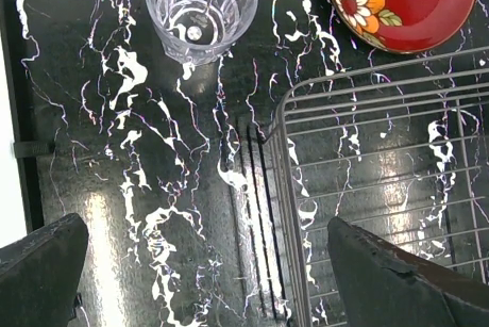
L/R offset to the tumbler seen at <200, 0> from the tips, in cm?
1.3 centimetres left, roughly.
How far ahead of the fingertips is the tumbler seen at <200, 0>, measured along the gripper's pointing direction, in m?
Approximately 0.283 metres.
